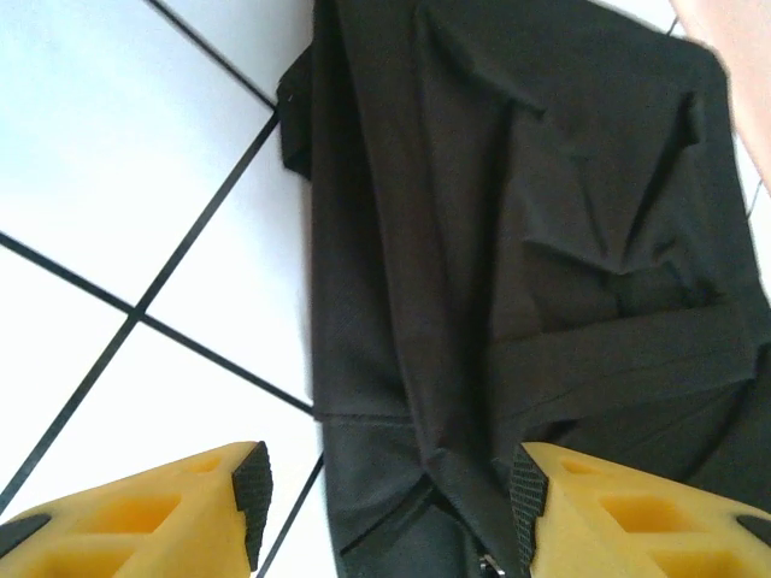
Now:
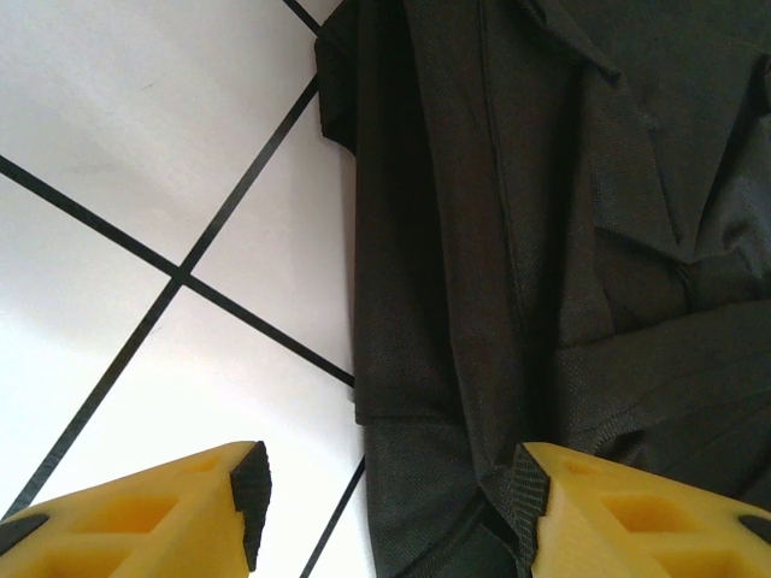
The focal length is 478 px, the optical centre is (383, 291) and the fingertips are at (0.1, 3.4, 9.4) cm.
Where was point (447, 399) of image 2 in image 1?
[392, 399]
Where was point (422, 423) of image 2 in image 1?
[372, 420]
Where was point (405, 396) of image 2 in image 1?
[356, 397]
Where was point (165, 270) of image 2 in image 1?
[122, 309]
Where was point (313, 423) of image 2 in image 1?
[269, 436]
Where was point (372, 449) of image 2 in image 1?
[330, 444]
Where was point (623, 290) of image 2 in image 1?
[551, 296]
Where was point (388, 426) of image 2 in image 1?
[343, 423]
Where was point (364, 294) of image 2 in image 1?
[321, 305]
